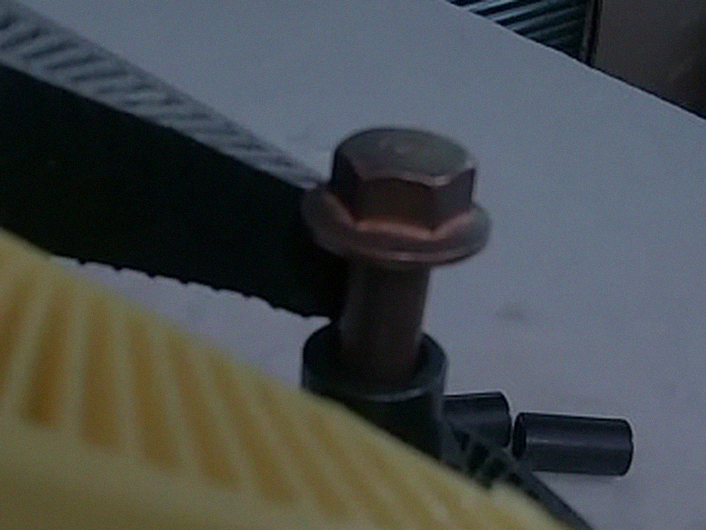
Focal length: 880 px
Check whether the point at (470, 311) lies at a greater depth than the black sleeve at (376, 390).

yep

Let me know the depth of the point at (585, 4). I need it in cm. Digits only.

121

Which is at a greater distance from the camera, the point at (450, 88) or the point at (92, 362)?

point at (450, 88)

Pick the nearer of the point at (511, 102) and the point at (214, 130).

point at (214, 130)

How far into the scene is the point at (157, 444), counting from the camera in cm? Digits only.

6

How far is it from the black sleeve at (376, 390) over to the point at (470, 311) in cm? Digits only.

24

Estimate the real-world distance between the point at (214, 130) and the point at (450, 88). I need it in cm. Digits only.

42

